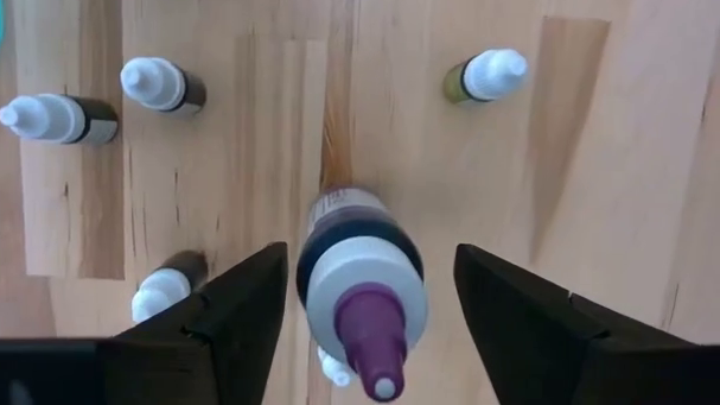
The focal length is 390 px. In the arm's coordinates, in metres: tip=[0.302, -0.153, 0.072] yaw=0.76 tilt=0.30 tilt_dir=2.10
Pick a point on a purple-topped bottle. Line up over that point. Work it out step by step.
Purple-topped bottle: at (360, 284)
Going straight down, the gripper lands at: (379, 264)
Offset right in the image ≈ -0.009 m
Offset up in the image ≈ 0.003 m
Image right, in the arm's axes = (cos(yaw), sin(yaw)) = (cos(0.76), sin(0.76)) = (0.725, 0.689)
Image up, in the arm's axes = (-sin(yaw), cos(yaw)) = (-0.689, 0.725)
Move = offset right × image right + offset up × image up = -0.009 × (0.725, 0.689) + 0.003 × (-0.689, 0.725) = (-0.009, -0.004) m
New position = tip + move = (0.302, -0.153) + (-0.009, -0.004) = (0.293, -0.157) m
Distance to move = √((-0.009)² + (-0.004)²) = 0.010 m
Lined up before the move (within 0.02 m)? 0.010 < 0.02, so yes
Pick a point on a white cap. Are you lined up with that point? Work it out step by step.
White cap: at (497, 69)
Going straight down, the gripper lands at: (379, 264)
Offset right in the image ≈ 0.044 m
Offset up in the image ≈ 0.061 m
Image right, in the arm's axes = (cos(yaw), sin(yaw)) = (cos(0.76), sin(0.76)) = (0.725, 0.689)
Image up, in the arm's axes = (-sin(yaw), cos(yaw)) = (-0.689, 0.725)
Move = offset right × image right + offset up × image up = 0.044 × (0.725, 0.689) + 0.061 × (-0.689, 0.725) = (-0.010, 0.075) m
New position = tip + move = (0.302, -0.153) + (-0.010, 0.075) = (0.292, -0.078) m
Distance to move = √((-0.010)² + 0.075²) = 0.076 m
Lined up (within 0.02 m)? 0.076 ≥ 0.02, so no
